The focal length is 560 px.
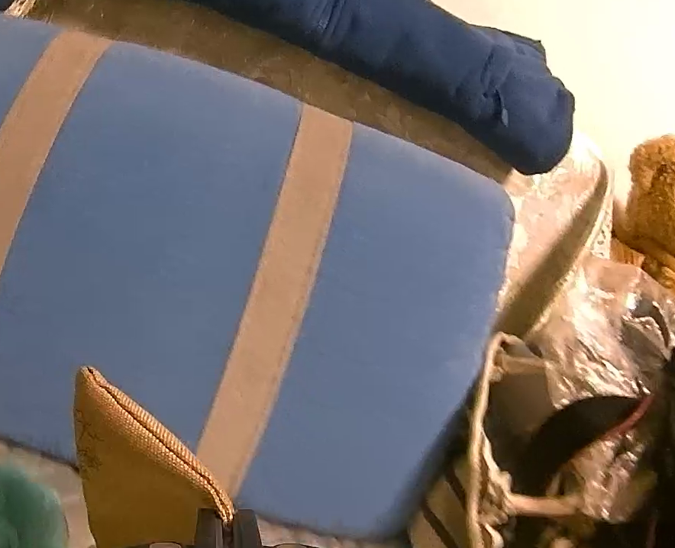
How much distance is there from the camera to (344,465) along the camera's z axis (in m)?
0.433

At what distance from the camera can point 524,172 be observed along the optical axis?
581mm

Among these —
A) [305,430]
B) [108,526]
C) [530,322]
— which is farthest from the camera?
[530,322]

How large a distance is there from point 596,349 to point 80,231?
1.415 feet

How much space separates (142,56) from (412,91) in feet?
0.820

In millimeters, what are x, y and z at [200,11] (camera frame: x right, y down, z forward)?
(-119, -262, 507)

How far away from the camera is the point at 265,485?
418 millimetres

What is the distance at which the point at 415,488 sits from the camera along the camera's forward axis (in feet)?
1.502

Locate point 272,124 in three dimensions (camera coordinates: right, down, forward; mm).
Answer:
(-47, -117, 435)

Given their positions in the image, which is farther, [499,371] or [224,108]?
[499,371]

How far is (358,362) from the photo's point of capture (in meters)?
0.431

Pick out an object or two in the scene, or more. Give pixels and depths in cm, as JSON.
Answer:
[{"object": "tan fabric pouch", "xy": [142, 466], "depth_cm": 11.5}, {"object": "teddy bear", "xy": [673, 222], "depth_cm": 69.9}]

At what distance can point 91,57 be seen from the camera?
15.88 inches

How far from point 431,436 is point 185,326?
0.218 meters

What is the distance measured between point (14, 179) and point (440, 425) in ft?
1.255

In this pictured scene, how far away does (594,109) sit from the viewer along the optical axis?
85.2 centimetres

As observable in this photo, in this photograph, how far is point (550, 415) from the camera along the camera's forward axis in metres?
0.443

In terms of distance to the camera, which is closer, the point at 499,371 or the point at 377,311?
the point at 377,311
